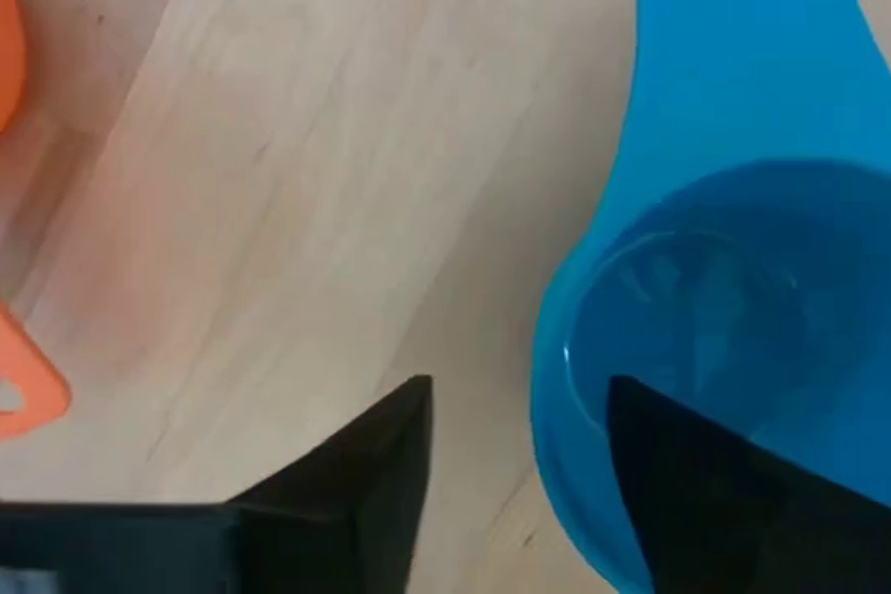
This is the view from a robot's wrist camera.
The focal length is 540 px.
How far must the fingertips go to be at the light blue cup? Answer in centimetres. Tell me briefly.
Around 7.4 cm to the light blue cup.
